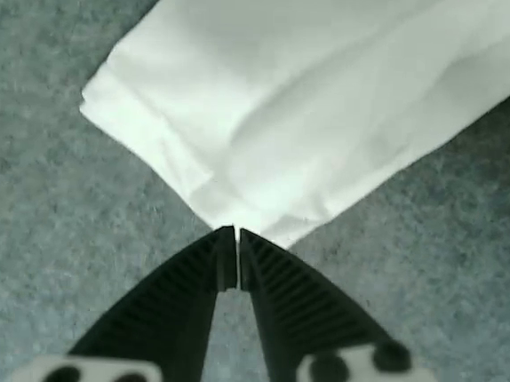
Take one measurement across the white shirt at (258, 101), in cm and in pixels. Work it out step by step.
Actual span ≈ 20.3 cm
Opposite edges: (83, 101), (500, 101)
Span in the image = 500 − 83 = 417 px
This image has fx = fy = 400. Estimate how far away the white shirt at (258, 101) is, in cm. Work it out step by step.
Depth = focal length × actual span ÷ span in the image = 400 × 20.3 ÷ 417 = 19.5 cm
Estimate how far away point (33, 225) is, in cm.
23.4
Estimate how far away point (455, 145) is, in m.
0.19
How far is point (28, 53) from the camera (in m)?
0.20
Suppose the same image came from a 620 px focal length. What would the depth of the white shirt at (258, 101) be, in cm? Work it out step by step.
Depth = focal length × actual span ÷ span in the image = 620 × 20.3 ÷ 417 = 30.2 cm
